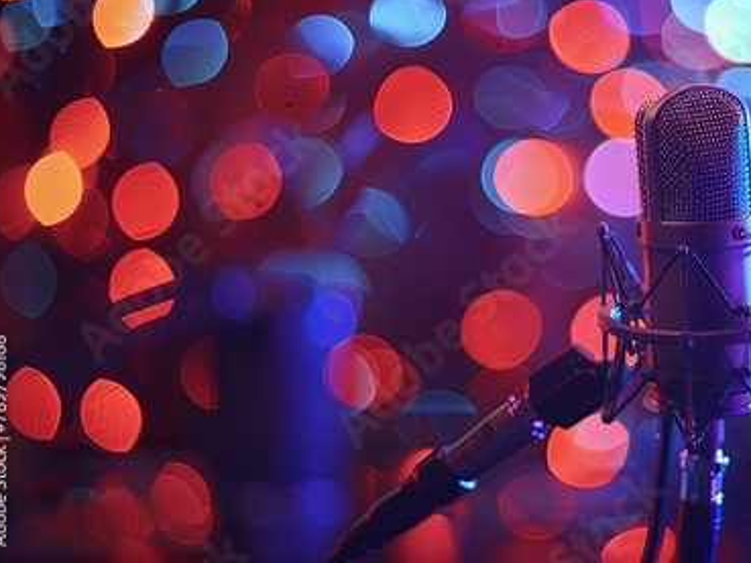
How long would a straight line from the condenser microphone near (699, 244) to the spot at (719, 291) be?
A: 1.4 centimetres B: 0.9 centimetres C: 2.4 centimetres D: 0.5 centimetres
C
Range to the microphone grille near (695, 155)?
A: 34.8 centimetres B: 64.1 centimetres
B
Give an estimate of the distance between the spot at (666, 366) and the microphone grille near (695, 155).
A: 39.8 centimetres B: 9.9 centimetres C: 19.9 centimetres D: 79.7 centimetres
B
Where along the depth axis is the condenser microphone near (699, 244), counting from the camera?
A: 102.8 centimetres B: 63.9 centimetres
B
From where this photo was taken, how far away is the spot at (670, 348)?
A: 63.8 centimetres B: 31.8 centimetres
A
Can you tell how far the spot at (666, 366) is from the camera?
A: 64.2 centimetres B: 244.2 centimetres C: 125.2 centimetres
A
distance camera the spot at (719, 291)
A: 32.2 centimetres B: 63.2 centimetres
B
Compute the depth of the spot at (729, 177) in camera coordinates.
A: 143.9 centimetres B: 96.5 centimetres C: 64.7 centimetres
C
